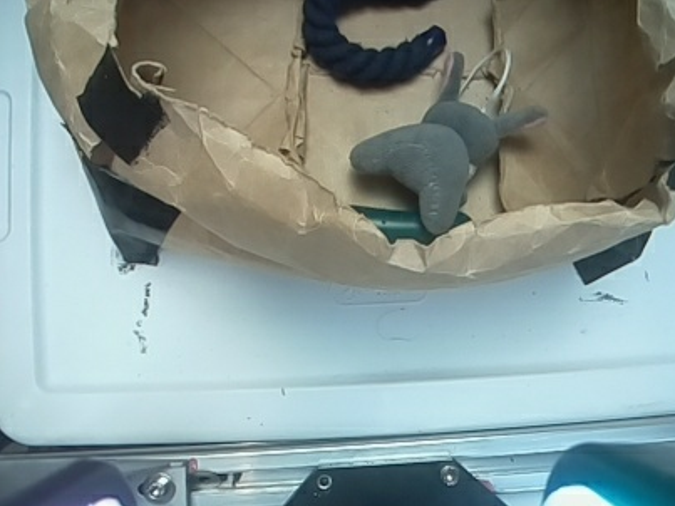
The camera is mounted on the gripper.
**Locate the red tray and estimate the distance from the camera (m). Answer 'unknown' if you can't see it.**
unknown

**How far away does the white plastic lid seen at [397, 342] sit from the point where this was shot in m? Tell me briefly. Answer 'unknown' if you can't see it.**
Maybe 0.279 m.

